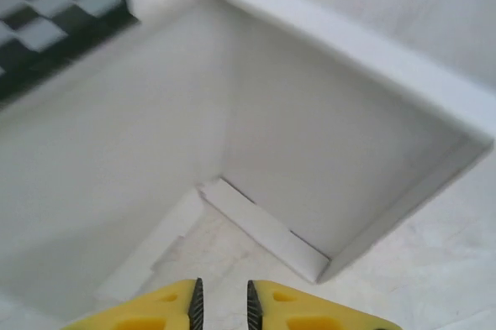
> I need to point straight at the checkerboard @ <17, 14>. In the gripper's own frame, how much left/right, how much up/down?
24.3 centimetres to the left, 7.2 centimetres up
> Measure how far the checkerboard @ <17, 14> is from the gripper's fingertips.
44.3 centimetres
